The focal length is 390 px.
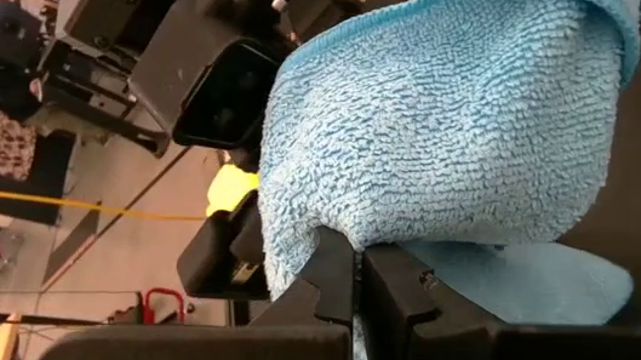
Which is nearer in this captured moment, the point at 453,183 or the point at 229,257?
the point at 453,183

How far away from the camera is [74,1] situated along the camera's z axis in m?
0.170

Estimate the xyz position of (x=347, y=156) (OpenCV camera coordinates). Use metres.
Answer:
(0.006, -0.006, 0.095)

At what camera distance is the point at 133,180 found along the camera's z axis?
382.8 cm

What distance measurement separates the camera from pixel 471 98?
0.315ft

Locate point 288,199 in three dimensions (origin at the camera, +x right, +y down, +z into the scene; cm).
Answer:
(-0.8, 0.5, 10.1)

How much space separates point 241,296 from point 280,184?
11.9 centimetres

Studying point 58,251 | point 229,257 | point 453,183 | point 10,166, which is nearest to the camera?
point 453,183

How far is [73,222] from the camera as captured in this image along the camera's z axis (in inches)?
169.37

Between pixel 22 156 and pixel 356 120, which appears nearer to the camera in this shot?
pixel 356 120

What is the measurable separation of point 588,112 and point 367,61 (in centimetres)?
5.7

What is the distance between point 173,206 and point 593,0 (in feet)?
10.313

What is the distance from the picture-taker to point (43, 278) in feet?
13.497

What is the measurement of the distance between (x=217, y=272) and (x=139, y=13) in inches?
4.90

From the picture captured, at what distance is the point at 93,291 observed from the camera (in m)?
3.518

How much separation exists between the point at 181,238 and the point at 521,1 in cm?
283.7

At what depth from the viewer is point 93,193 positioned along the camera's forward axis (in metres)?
4.488

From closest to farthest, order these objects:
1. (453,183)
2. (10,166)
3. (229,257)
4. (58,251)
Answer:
(453,183)
(229,257)
(10,166)
(58,251)

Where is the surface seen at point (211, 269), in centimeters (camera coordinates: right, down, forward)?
(-5.0, 4.1, 18.0)

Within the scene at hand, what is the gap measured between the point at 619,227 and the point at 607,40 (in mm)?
298

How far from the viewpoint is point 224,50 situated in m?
0.145

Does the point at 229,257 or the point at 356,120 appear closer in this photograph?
the point at 356,120

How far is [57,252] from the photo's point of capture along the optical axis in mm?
4265
